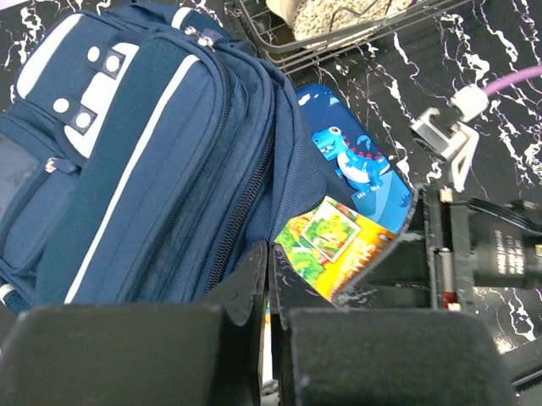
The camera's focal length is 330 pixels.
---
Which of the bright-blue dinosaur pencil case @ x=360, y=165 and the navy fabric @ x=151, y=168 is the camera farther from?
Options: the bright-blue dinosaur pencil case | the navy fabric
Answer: the bright-blue dinosaur pencil case
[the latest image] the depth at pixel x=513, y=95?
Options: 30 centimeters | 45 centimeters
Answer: 45 centimeters
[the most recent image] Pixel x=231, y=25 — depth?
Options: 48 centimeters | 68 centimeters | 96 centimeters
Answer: 48 centimeters
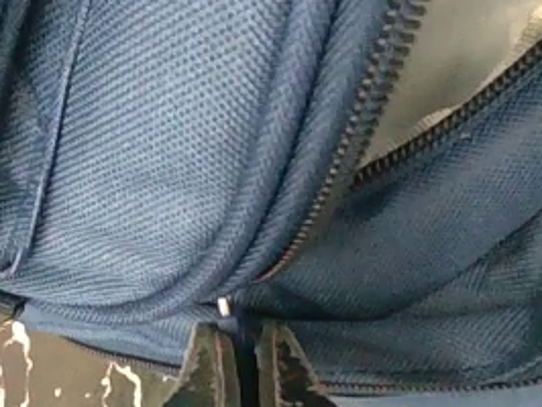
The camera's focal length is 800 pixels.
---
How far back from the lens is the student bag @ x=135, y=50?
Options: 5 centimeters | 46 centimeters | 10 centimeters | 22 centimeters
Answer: 10 centimeters
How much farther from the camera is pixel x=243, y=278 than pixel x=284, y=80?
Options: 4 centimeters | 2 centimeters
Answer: 2 centimeters
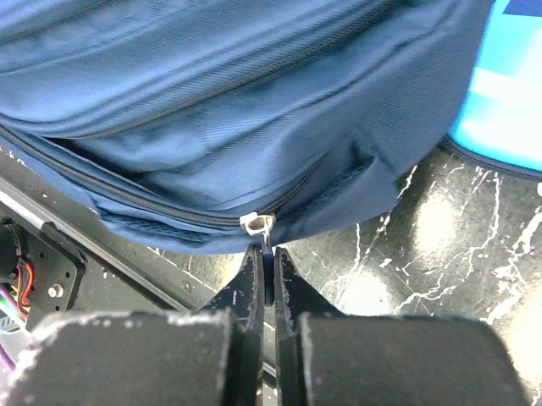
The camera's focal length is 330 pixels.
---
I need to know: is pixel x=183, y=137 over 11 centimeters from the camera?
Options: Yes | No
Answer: Yes
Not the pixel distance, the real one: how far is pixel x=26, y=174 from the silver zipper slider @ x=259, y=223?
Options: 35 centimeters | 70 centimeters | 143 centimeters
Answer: 35 centimeters
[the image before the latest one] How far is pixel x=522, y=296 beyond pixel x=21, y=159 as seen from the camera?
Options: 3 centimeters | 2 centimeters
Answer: 3 centimeters
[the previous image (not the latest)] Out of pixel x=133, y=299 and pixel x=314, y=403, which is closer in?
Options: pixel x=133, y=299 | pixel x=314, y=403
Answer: pixel x=314, y=403
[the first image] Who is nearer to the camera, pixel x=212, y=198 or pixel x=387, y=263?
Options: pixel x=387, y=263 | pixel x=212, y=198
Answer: pixel x=212, y=198
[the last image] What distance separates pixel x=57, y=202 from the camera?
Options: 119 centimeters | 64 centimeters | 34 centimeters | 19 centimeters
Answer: 34 centimeters
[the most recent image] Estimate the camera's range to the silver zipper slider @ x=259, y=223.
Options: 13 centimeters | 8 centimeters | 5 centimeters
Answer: 13 centimeters
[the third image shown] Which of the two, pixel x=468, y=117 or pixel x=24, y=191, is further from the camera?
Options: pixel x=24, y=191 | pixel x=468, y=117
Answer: pixel x=24, y=191
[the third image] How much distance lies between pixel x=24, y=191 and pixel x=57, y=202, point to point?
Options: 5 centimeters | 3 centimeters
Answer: 5 centimeters
